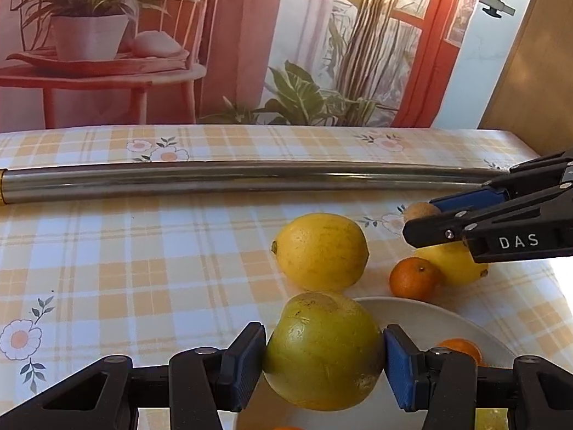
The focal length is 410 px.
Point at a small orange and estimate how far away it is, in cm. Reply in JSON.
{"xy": [415, 278], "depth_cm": 28.8}
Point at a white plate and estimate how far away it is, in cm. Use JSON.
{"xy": [376, 422], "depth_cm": 21.9}
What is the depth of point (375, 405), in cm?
22.7
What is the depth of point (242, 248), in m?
0.308
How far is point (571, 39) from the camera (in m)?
0.559
